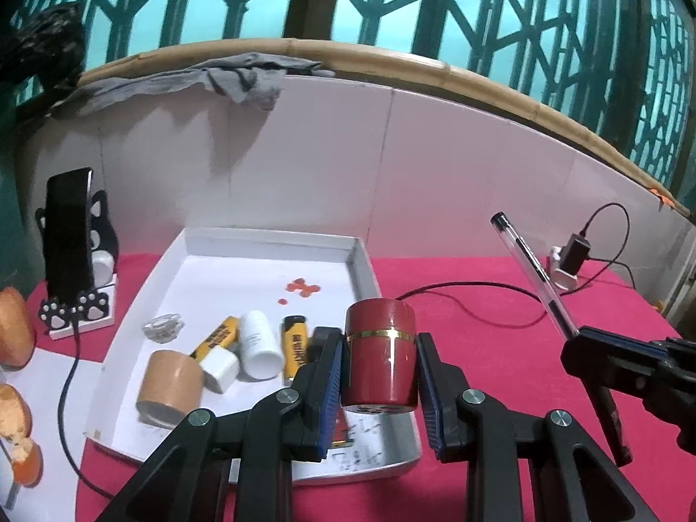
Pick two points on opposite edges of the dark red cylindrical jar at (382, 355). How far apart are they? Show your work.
Physical span ≈ 2.4 cm
Opposite edges: (350, 355), (415, 355)
Apparent span = 415 - 350 = 65 px
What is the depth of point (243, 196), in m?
0.345
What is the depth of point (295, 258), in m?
0.398
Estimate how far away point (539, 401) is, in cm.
26.8
